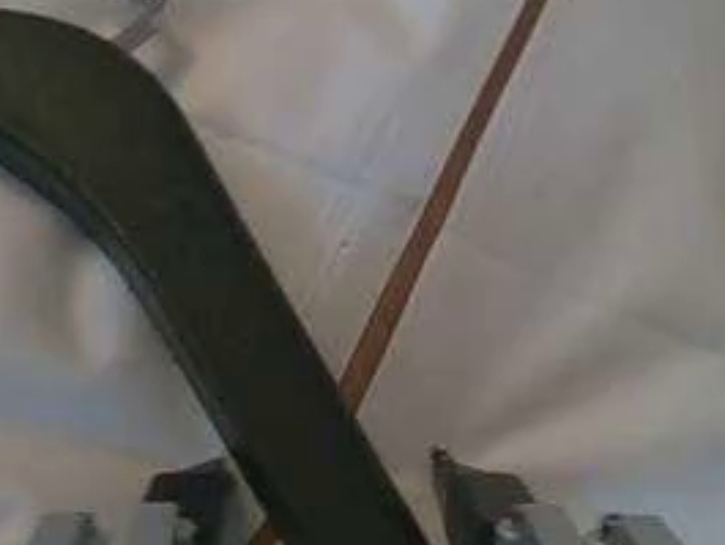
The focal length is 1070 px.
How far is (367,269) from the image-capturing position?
0.23 metres

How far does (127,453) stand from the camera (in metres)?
0.21

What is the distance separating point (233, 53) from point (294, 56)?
0.59 inches

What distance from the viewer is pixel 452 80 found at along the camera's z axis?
262 mm

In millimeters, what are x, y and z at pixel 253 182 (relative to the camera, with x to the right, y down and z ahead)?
(-25, -21, 244)

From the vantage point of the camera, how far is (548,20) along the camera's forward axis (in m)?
0.27

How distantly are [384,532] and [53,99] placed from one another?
0.385ft

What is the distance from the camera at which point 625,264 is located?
9.54 inches

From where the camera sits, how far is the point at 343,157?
24.9 cm

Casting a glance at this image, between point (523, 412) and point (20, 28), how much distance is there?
142 millimetres

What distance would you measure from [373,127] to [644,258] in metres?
0.07

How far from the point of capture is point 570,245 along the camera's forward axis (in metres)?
0.24

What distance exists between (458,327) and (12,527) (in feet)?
0.33

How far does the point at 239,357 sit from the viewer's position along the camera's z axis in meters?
0.21

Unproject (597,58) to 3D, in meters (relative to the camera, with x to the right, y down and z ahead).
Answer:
(0.058, -0.053, 0.270)

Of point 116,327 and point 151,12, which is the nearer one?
point 116,327

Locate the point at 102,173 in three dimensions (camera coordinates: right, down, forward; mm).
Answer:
(-56, -21, 225)

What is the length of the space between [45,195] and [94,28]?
5.6 centimetres

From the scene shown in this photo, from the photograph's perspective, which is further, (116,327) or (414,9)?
(414,9)

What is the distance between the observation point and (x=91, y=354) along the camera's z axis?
218 millimetres
